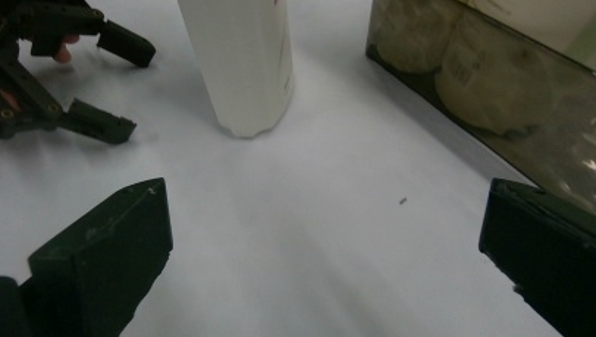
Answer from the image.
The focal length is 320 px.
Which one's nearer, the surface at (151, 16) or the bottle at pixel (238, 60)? The bottle at pixel (238, 60) is closest.
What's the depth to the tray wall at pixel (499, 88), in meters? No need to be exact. 0.18 meters.
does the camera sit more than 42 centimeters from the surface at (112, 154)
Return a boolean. False
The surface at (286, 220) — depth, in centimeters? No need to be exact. 19 centimeters.
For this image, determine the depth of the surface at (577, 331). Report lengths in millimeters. Somewhere near 62 millimeters.
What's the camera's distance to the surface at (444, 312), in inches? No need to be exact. 6 inches, roughly.
